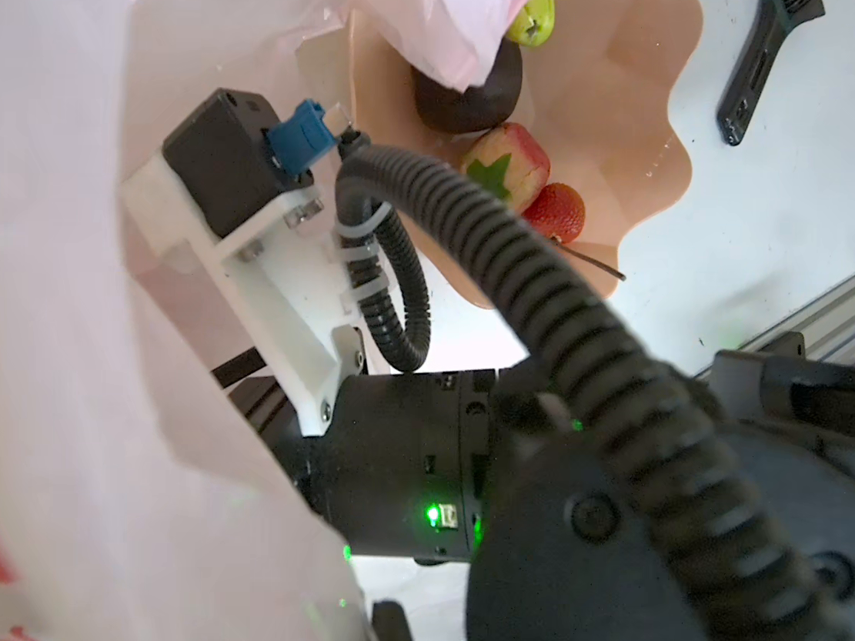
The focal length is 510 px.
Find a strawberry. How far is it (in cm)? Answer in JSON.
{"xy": [506, 161], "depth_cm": 33.4}
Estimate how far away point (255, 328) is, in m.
0.150
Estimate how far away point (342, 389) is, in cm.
16.4
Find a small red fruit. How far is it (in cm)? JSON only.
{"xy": [559, 209], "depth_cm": 34.8}
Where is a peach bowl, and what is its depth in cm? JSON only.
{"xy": [633, 78], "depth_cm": 35.1}
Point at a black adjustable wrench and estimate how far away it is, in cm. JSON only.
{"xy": [770, 30], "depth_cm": 43.6}
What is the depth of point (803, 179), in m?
0.496
